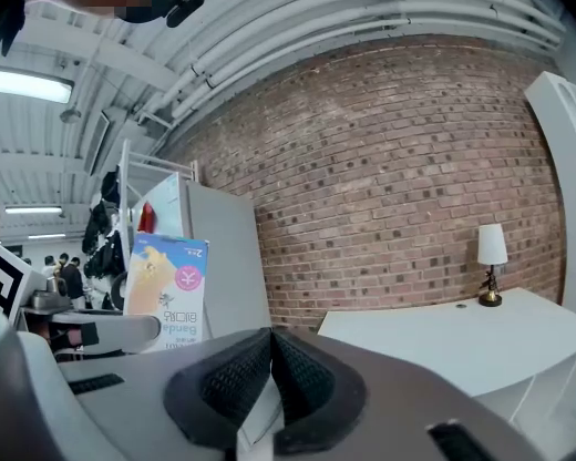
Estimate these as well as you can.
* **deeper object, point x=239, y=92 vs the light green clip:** Light green clip not found
